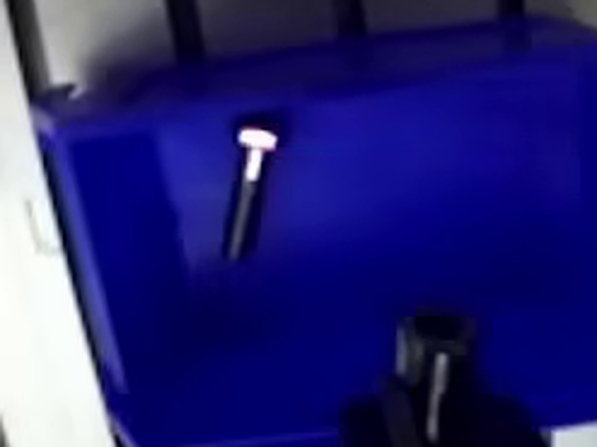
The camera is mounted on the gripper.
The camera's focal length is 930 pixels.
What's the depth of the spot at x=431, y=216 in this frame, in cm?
29.8 centimetres
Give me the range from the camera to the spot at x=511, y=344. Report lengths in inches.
10.8 inches
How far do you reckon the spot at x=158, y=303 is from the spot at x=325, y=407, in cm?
6.7 centimetres
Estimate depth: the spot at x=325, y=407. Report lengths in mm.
257 millimetres
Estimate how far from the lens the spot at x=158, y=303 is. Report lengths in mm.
291 millimetres
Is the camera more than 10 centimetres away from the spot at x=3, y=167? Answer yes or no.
yes
